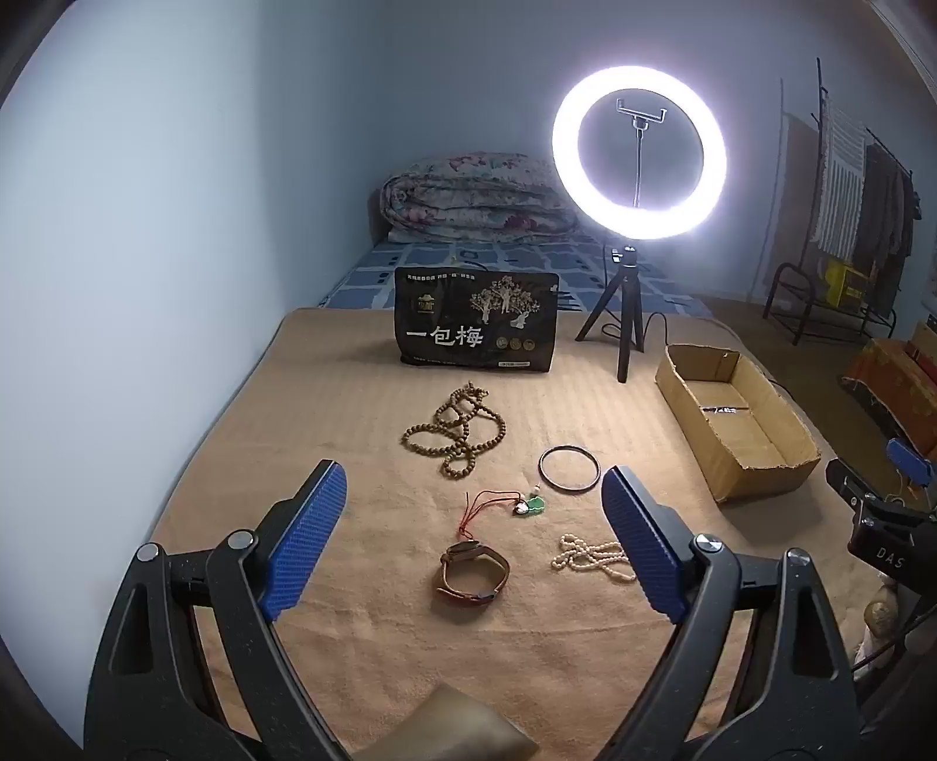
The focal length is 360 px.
the black printed bag seen at [475, 319] width (real) ... 14 centimeters.
depth reading for the folded quilt seen at [474, 199] ... 114 centimeters.
the tripod seen at [629, 292] distance from the tan blanket seen at [351, 614] ... 54 centimeters.
